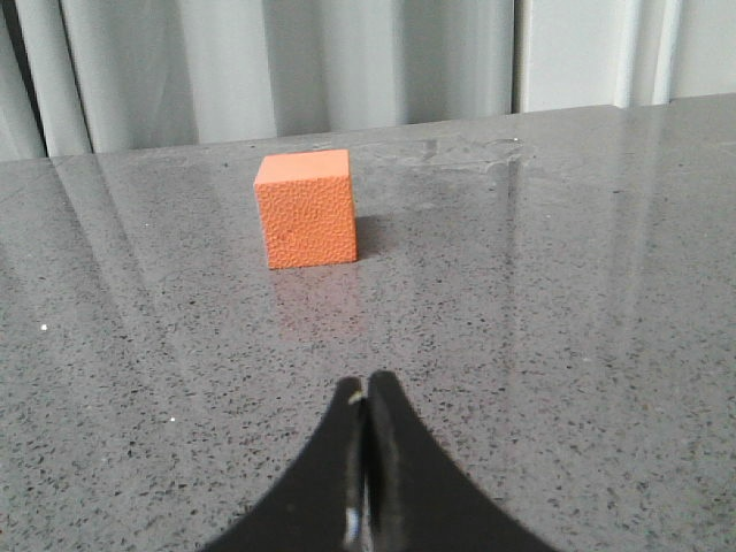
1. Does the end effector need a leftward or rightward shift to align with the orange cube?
left
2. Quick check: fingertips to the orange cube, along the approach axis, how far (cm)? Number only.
24.5
